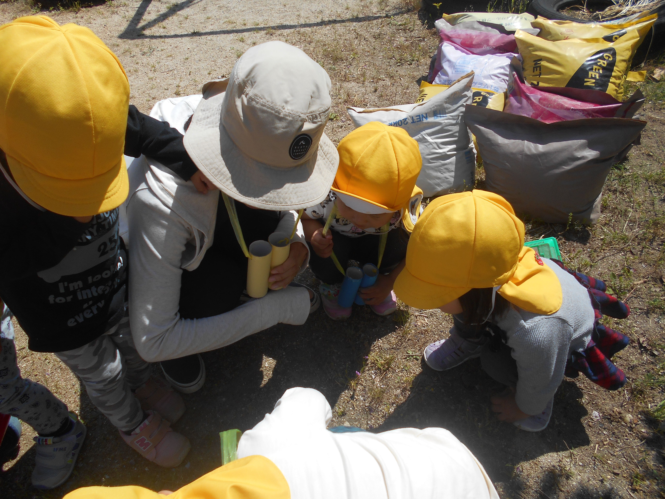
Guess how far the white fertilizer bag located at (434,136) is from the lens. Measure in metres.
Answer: 1.48 meters
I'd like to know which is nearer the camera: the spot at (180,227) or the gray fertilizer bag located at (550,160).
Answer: The spot at (180,227)
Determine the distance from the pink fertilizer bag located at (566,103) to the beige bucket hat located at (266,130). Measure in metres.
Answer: 1.15 meters
